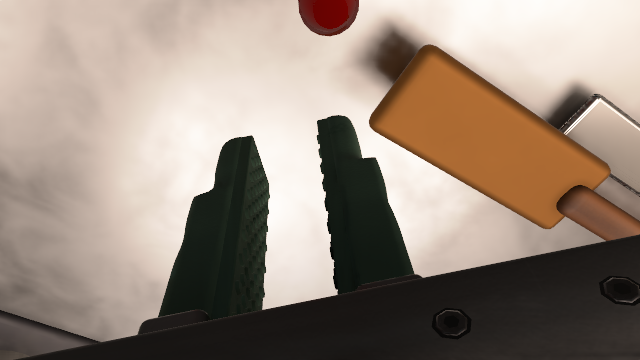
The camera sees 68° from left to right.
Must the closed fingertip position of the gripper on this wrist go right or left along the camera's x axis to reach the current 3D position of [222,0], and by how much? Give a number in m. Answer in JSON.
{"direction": "left", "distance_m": 0.049}

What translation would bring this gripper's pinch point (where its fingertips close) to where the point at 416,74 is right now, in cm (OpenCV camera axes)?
(6.2, -5.0, 11.0)

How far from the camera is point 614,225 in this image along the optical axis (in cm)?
31.6

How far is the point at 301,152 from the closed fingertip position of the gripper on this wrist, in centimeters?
18.9

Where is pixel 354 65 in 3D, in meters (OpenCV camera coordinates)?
(0.023, -0.075, 0.309)

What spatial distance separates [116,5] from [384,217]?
25.2 cm

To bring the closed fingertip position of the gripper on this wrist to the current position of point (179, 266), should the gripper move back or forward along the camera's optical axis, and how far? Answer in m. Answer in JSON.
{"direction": "back", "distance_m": 0.053}

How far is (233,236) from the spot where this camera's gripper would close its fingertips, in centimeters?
5.2

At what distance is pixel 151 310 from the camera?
16.44 inches

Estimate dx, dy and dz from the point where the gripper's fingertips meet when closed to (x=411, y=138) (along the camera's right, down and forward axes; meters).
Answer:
(0.064, -0.016, 0.131)

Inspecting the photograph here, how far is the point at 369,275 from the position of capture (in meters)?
0.09

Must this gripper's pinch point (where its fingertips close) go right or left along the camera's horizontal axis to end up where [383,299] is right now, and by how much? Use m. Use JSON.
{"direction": "right", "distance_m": 0.018}

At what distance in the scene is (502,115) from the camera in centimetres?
27.8

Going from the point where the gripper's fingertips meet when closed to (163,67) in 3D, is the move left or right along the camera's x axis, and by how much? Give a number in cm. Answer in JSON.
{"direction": "left", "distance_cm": 9.1}

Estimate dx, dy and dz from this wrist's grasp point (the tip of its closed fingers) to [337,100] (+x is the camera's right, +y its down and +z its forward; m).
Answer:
(0.021, -0.046, 0.169)

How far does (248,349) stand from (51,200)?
34.6 cm

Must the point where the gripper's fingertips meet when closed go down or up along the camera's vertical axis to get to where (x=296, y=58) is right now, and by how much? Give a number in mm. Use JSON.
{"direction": "up", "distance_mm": 70}

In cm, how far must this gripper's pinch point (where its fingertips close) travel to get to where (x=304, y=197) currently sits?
21.1

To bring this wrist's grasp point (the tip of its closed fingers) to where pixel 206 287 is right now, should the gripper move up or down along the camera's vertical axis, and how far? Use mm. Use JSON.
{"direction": "down", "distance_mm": 29}

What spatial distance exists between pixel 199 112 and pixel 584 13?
10.12 inches
